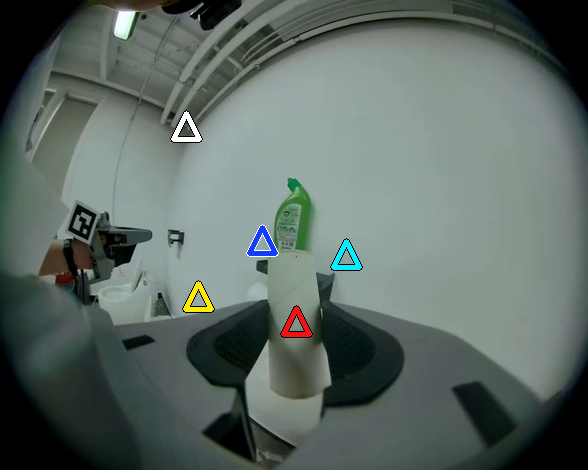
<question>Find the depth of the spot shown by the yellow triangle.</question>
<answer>68.5 centimetres.</answer>
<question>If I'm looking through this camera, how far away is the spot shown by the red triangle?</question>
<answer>9.8 centimetres.</answer>
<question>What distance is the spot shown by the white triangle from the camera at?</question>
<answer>157.3 centimetres.</answer>
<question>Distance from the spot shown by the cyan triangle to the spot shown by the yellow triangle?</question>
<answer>85.7 centimetres.</answer>
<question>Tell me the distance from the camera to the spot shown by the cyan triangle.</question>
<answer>30.0 centimetres.</answer>
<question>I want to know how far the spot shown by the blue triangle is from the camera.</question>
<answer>44.2 centimetres.</answer>
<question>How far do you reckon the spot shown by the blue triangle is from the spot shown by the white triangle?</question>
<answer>267.6 centimetres.</answer>
